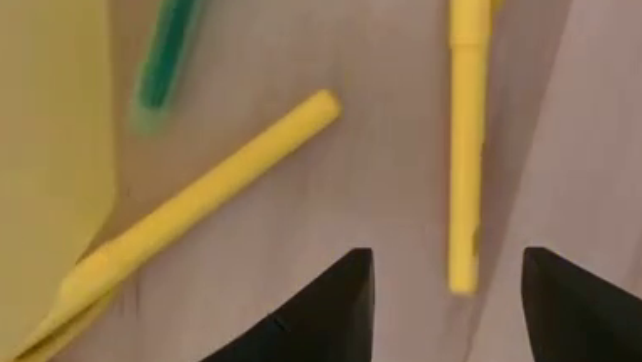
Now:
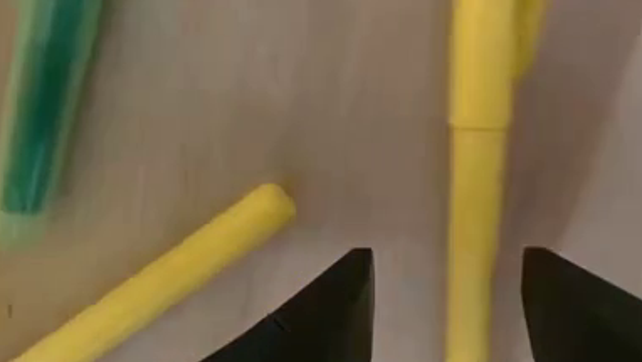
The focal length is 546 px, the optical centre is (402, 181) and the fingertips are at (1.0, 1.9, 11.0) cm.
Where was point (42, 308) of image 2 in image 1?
[154, 187]
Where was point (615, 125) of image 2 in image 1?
[562, 60]
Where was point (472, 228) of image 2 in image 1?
[466, 119]
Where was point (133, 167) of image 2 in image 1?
[231, 74]
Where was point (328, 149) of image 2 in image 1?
[365, 64]
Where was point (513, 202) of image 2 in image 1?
[494, 105]
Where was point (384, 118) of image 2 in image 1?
[404, 42]
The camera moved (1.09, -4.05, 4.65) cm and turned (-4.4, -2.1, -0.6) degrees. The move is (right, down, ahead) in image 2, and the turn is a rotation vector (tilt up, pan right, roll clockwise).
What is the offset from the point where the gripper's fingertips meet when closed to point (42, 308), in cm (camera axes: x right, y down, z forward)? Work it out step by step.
Same point in image 1: (154, 187)
Lens distortion: small
Corrected for the turn = (154, 187) rotated by (4.4, 2.1, 0.6) degrees = (177, 143)
Shift in y = 143 - 308 = -165 px
Pixels from centre = 143 - 181 = -38 px
Depth = (focal length · move down - pixels from centre · move ahead) / shift = (546 · (-4.05) - (-38) · 4.65) / (-165) = (-2211.3 - (-176.7)) / (-165) = -2034.6 / (-165) = 12.3 cm
Right of the camera = (x - centre x) · depth / focal length = (42 - 402) · 12.3 / 546 = -8.1 cm
Down from the camera = (y - centre y) · depth / focal length = (308 - 181) · 12.3 / 546 = 2.9 cm
Offset = (right, down, depth) - fingertips = (-8.1, 2.9, 12.3) - (1.0, 1.9, 11.0) = (-9.1, 1.0, 1.3) cm
Would closing now pinch that exact spot? no
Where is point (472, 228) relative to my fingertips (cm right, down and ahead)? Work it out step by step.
Same point in image 1: (466, 119)
Lens distortion: small
Corrected for the turn = (466, 119) rotated by (4.4, 2.1, 0.6) degrees = (488, 76)
Shift in y = 76 - 228 = -152 px
Pixels from centre = 76 - 181 = -105 px
Depth = (focal length · move down - pixels from centre · move ahead) / shift = (546 · (-4.05) - (-105) · 4.65) / (-152) = (-2211.3 - (-488.25)) / (-152) = -1723.05 / (-152) = 11.3 cm
Right of the camera = (x - centre x) · depth / focal length = (472 - 402) · 11.3 / 546 = 1.4 cm
Down from the camera = (y - centre y) · depth / focal length = (228 - 181) · 11.3 / 546 = 1.0 cm
Offset = (right, down, depth) - fingertips = (1.4, 1.0, 11.3) - (1.0, 1.9, 11.0) = (0.4, -0.9, 0.3) cm
Would closing now pinch that exact spot? maybe
